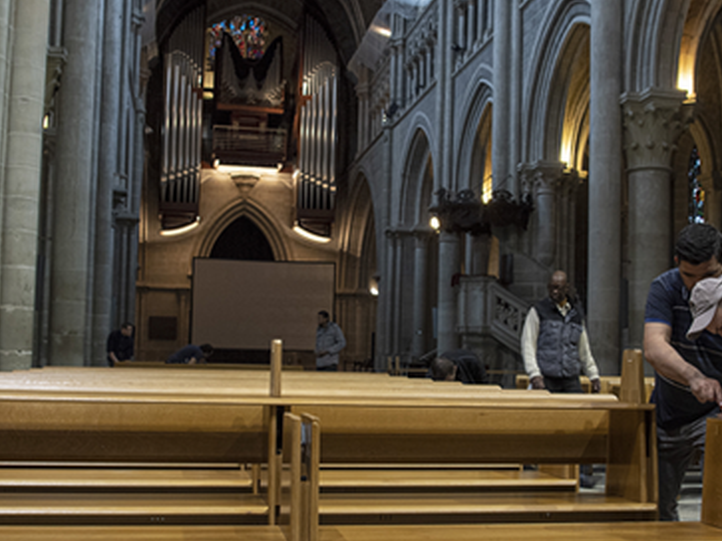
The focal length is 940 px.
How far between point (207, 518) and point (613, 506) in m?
1.43

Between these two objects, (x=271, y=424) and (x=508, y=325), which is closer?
(x=271, y=424)

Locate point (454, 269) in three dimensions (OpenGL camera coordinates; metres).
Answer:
(2.04, 0.02, -20.44)

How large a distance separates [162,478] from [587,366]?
337 cm

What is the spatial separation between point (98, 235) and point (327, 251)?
20350 mm

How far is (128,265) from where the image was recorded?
22.3 meters

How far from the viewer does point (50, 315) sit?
11364mm

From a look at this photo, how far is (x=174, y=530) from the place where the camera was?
279 centimetres

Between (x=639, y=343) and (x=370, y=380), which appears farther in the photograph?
(x=639, y=343)

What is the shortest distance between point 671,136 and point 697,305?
426 inches

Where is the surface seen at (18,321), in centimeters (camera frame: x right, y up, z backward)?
(-276, -41, -778)

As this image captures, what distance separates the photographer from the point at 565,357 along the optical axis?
6.41 metres

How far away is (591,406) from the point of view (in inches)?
129

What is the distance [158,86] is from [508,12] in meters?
20.5

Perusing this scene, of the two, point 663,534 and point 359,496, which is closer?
point 663,534

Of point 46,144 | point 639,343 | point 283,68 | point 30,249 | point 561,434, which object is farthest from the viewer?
point 283,68

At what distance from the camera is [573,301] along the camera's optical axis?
650 centimetres

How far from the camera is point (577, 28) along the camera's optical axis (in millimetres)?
15248

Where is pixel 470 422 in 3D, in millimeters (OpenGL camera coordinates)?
(376, -522, -3208)

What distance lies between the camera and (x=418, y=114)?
24.7m

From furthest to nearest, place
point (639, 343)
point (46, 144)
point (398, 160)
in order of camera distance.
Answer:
point (398, 160) > point (639, 343) > point (46, 144)

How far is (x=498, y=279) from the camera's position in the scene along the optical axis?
648 inches

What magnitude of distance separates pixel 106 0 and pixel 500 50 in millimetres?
7063
